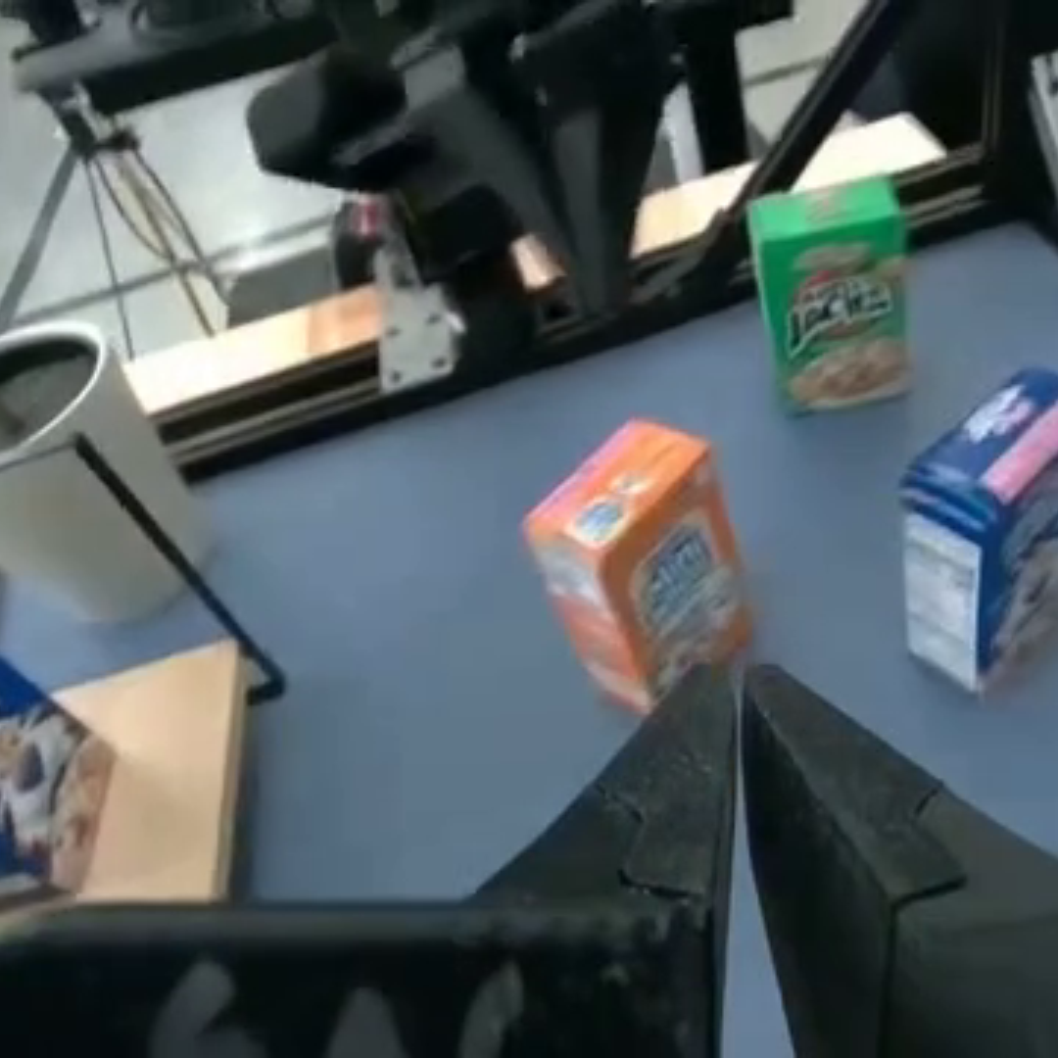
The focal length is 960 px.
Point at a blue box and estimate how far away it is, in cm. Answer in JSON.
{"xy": [997, 486], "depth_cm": 33.2}
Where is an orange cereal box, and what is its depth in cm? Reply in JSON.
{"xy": [630, 527], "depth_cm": 36.1}
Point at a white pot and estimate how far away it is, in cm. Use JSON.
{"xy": [36, 518], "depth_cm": 47.5}
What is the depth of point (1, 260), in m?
2.867
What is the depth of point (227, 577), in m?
0.563
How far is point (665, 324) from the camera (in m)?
0.635
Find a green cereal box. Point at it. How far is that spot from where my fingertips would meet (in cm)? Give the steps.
Where the fingertips would meet: at (736, 704), depth ≈ 11.0 cm
Green cereal box: at (827, 233), depth ≈ 46.8 cm
Ahead = object depth - fingertip depth = 46.8 - 11.0 = 35.8 cm
Right of the fingertips ≈ 7.8 cm
Down from the fingertips ≈ -16.9 cm
Total distance = √(ahead² + right² + down²) = √(35.8² + 7.8² + (-16.9)²) = 40.3 cm
